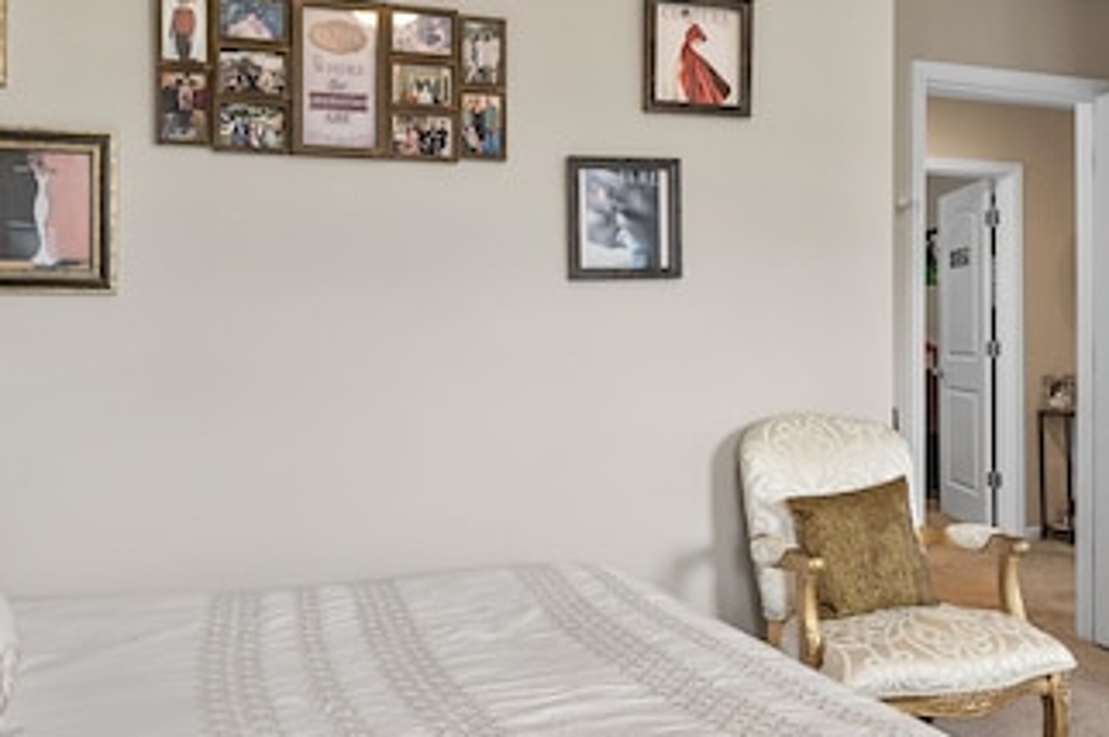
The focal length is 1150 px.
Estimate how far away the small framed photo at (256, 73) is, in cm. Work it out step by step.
Edge pixels: (215, 71), (288, 76)
True size ~ 17.8 cm
Size in the image = sqrt((288 - 215)**2 + (76 - 71)**2) = 73 px
Depth = focal length * true size / size in the image = 1150 * 17.8 / 73 = 280.4 cm
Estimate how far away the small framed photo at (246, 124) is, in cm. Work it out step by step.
Edge pixels: (214, 127), (288, 128)
True size ~ 18.3 cm
Size in the image = sqrt((288 - 214)**2 + (128 - 127)**2) = 74 px
Depth = focal length * true size / size in the image = 1150 * 18.3 / 74 = 284.4 cm
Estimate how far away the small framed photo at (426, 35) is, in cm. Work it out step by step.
Edge pixels: (389, 32), (455, 32)
True size ~ 17.4 cm
Size in the image = 455 - 389 = 66 px
Depth = focal length * true size / size in the image = 1150 * 17.4 / 66 = 303.2 cm
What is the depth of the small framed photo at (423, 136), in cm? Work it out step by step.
Edge pixels: (389, 137), (456, 137)
True size ~ 17.4 cm
Size in the image = 456 - 389 = 67 px
Depth = focal length * true size / size in the image = 1150 * 17.4 / 67 = 298.7 cm
